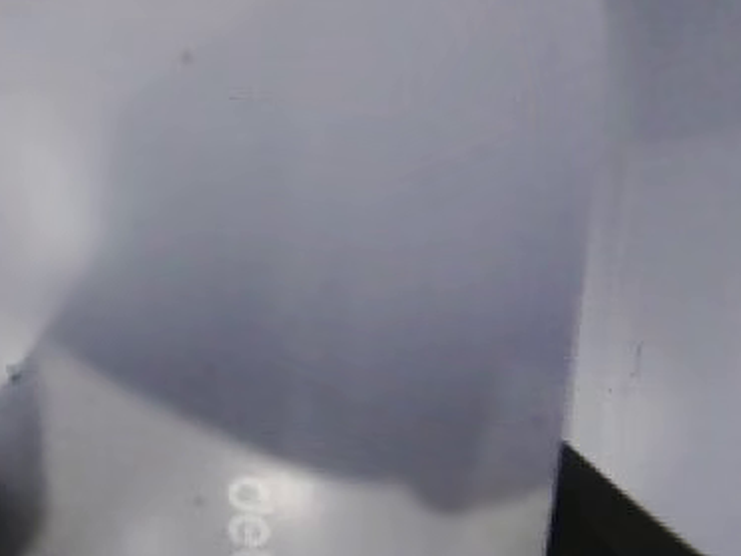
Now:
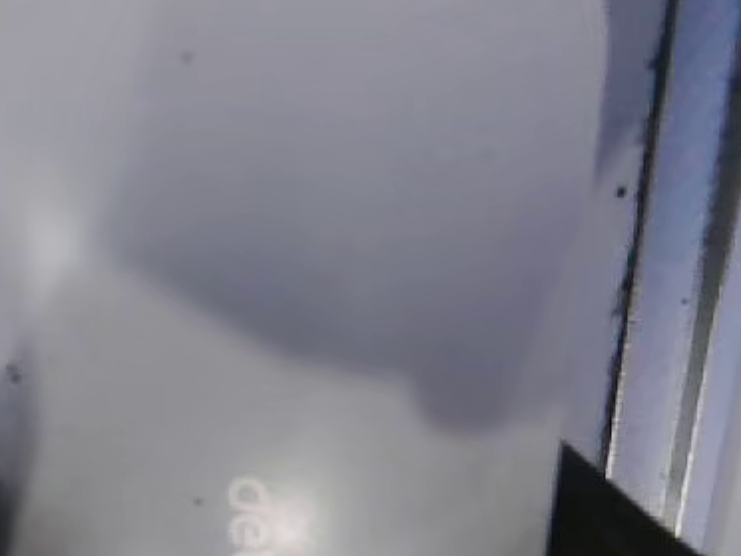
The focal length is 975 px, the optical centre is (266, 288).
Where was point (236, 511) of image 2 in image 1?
moved
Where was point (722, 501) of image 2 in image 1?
[566, 394]
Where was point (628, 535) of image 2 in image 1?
on the gripper
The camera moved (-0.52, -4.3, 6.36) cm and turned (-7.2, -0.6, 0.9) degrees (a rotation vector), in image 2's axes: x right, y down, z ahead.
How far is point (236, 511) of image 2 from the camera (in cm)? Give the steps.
Match in image 1: it moved, so can't triangulate
Depth: about 10.4 cm
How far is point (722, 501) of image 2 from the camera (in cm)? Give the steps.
Match in image 1: (566, 394)
Lens distortion: small
Corrected for the turn = (566, 394) rotated by (7.2, 0.6, -0.9) degrees = (576, 266)
Disparity in y = 266 - 501 = -235 px
Pixels from centre = 266 - 288 = -22 px
Depth = (focal length * move down - pixels from centre * move ahead) / disparity = (975 * (-4.3) - (-22) * 6.36) / (-235) = (-4192.5 - (-139.92)) / (-235) = -4052.58 / (-235) = 17.2 cm
